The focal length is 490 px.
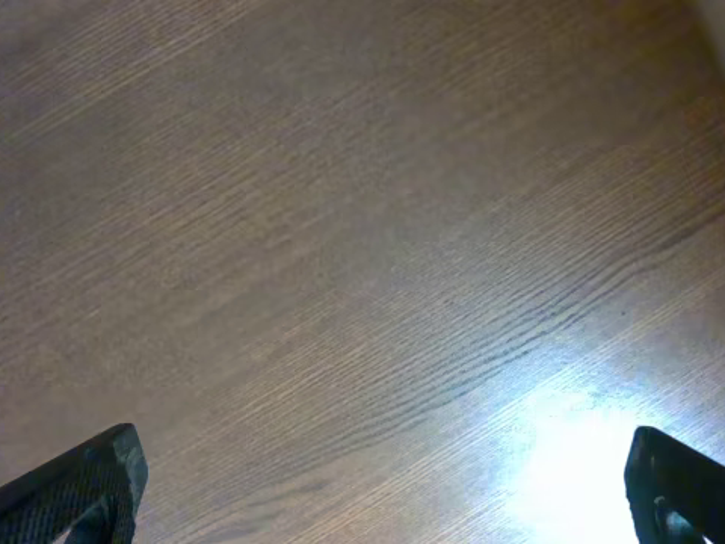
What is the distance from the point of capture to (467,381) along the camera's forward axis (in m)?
0.319

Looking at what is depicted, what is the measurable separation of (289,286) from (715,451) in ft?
1.047

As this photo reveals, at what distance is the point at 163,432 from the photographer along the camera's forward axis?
1.013 ft

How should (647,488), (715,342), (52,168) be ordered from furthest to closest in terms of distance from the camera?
(715,342) > (52,168) > (647,488)

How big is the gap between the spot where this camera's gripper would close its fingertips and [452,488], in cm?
25.8

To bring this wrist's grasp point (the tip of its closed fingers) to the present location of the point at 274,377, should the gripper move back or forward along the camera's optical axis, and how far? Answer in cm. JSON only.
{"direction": "forward", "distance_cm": 21.6}

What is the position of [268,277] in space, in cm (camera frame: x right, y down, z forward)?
(-5.8, 0.3, 30.8)

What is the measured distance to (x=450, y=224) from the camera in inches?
12.30

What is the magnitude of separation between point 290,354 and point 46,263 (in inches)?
6.09

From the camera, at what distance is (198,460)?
311 millimetres

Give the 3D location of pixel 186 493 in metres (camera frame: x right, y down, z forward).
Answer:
(-0.110, 0.139, 0.312)

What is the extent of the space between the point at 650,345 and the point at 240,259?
0.279 m

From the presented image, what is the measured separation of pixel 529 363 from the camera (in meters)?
0.320

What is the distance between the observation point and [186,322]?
306 millimetres

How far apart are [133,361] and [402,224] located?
0.186 m

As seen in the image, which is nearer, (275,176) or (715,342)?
(275,176)

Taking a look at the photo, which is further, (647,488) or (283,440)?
(283,440)

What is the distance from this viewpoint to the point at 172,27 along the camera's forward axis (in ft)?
0.975

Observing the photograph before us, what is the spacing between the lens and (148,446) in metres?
0.309

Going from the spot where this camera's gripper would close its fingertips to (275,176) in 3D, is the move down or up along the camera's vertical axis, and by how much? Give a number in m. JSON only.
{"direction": "up", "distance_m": 0.094}

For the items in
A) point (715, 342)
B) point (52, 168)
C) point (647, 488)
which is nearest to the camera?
point (647, 488)

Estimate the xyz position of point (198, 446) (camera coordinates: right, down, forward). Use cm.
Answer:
(-10.2, 10.9, 31.0)

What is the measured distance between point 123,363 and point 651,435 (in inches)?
11.69

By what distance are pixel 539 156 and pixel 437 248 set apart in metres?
0.091

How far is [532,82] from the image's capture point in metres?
0.311

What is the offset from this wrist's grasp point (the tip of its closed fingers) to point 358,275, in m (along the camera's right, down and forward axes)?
(-0.006, -0.032, 0.216)
